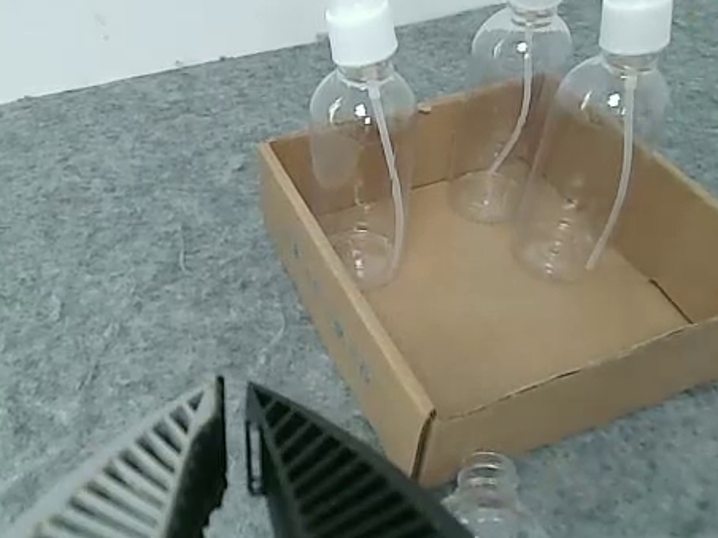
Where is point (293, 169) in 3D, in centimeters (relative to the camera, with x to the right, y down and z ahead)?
(-3.6, -5.4, 38.8)

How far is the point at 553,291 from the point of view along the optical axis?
39.2 centimetres

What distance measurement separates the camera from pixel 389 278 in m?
0.39

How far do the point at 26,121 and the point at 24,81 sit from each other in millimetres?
61

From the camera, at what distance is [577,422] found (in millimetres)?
309

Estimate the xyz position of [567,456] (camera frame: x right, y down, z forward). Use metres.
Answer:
(0.088, 0.079, 0.310)

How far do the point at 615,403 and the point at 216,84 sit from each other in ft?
1.19

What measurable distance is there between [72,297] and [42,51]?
24.7cm

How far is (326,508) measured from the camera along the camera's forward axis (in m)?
0.10

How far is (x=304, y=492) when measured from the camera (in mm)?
101

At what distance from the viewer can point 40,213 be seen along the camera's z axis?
1.415 feet

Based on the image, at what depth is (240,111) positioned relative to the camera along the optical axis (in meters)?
0.51

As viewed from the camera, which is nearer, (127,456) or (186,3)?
(127,456)

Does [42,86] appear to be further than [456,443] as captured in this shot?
Yes

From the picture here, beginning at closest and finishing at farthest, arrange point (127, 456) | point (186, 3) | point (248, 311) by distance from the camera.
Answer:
point (127, 456) < point (248, 311) < point (186, 3)

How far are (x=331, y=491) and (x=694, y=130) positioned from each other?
1.493 ft

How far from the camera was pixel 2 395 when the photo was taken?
0.34 metres

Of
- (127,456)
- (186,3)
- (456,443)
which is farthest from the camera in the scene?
(186,3)

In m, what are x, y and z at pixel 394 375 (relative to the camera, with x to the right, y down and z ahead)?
(0.014, 0.041, 0.274)

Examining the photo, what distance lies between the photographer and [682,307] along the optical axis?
37.5 cm

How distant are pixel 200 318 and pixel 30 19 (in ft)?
0.96

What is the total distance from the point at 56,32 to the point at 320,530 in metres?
0.53

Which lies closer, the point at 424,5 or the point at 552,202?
the point at 552,202
